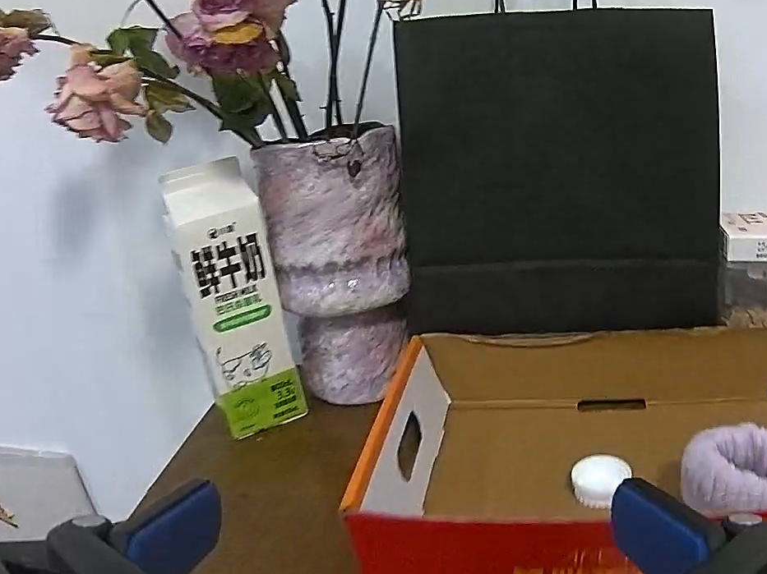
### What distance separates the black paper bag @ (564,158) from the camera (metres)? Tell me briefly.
Measured from the camera, the black paper bag @ (564,158) is 0.447 m away.

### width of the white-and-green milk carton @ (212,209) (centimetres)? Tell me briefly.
The physical width of the white-and-green milk carton @ (212,209) comes out to 7.3 cm.

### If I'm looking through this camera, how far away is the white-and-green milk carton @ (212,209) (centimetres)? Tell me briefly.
Seen from the camera, the white-and-green milk carton @ (212,209) lies at a depth of 45.9 cm.

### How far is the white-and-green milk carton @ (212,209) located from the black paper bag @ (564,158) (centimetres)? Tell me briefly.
Straight-line distance, the white-and-green milk carton @ (212,209) to the black paper bag @ (564,158): 27.6 cm.

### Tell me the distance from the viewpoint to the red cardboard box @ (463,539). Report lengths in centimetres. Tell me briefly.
From the lens, the red cardboard box @ (463,539) is about 30.0 cm away.

